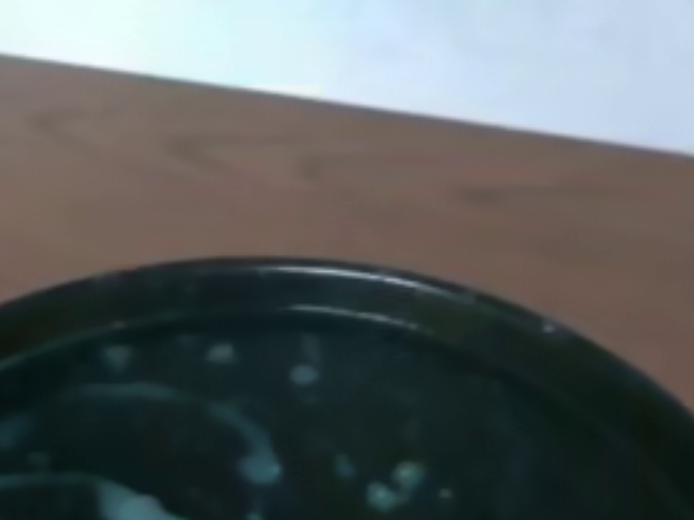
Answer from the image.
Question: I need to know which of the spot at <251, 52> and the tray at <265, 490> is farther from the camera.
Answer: The spot at <251, 52> is the farther one.

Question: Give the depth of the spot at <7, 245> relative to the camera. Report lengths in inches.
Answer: It's about 18.9 inches away.

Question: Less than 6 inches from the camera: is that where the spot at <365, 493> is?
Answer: No

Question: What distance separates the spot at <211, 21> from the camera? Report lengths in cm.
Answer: 66.5 centimetres or so.

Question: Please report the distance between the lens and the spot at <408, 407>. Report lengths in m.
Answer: 0.365 metres.

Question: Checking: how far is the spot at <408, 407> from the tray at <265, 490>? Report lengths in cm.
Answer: About 6.8 centimetres apart.

